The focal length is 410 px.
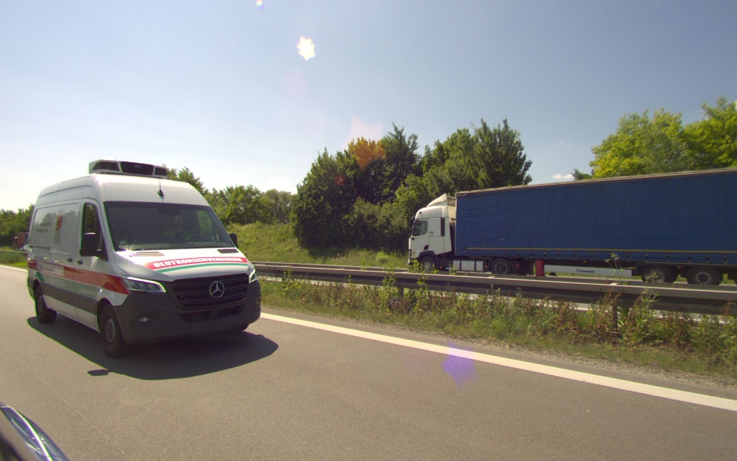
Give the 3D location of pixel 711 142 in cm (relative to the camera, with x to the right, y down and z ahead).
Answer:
(2312, -576, 2803)

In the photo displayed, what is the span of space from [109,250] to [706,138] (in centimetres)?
3519

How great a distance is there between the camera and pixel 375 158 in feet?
153

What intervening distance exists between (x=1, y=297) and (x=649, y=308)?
15.1 metres

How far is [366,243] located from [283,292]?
2874 centimetres

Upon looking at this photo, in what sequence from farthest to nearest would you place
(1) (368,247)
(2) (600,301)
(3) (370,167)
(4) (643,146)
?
(3) (370,167), (1) (368,247), (4) (643,146), (2) (600,301)

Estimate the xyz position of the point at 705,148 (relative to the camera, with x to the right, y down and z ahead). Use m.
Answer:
(22.47, -5.33, 27.69)

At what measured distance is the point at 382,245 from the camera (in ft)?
125

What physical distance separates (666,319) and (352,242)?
116 ft

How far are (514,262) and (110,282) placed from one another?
609 inches

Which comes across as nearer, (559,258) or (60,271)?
(60,271)

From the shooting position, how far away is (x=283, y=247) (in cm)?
4652

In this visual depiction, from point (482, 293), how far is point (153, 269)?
593 cm

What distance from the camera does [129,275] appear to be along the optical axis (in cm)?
707

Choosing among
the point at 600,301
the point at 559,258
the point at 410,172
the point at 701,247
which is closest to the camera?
the point at 600,301

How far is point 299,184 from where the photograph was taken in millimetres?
46644

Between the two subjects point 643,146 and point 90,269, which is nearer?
point 90,269

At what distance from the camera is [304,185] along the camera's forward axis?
46.1m

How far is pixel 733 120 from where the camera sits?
27.6 m

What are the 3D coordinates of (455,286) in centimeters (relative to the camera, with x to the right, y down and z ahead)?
(159, 99, 749)

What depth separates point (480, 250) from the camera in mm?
18995

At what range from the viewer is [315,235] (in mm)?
43063

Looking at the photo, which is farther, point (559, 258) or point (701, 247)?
point (559, 258)
